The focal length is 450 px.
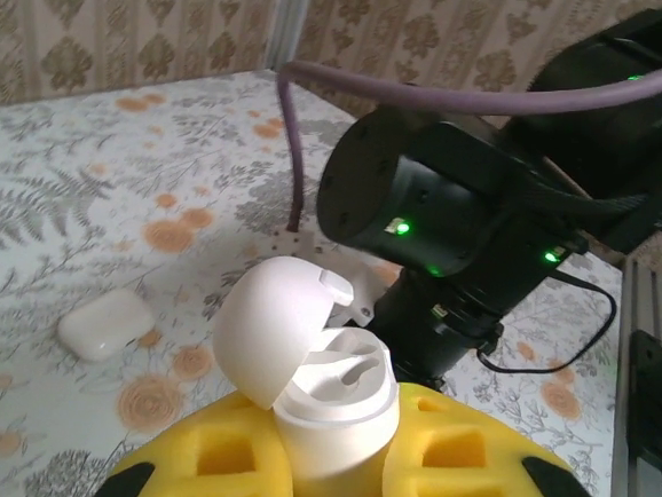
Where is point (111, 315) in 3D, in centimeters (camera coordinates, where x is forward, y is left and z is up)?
(31.4, 15.6, -4.7)

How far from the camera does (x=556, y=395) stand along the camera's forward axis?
42.2cm

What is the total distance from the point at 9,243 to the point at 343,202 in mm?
315

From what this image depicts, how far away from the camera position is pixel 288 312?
68 millimetres

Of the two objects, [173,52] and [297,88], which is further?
[297,88]

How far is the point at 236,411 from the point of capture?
74 mm

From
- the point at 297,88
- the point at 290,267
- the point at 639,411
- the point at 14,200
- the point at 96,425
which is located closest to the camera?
the point at 290,267

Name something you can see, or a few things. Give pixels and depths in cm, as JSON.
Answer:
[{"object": "case", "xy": [331, 400], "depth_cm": 6.9}, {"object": "lid", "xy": [274, 325], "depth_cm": 6.6}]

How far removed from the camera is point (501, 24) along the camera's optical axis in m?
0.681

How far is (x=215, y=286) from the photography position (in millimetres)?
392

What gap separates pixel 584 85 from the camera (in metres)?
0.189

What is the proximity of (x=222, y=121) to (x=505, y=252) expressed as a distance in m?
0.517

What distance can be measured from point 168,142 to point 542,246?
1.545 ft

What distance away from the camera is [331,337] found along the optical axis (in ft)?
0.273

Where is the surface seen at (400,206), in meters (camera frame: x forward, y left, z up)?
(0.167, -0.026, 0.016)

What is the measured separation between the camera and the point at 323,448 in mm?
65

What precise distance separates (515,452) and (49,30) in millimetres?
659

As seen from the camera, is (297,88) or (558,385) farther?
(297,88)
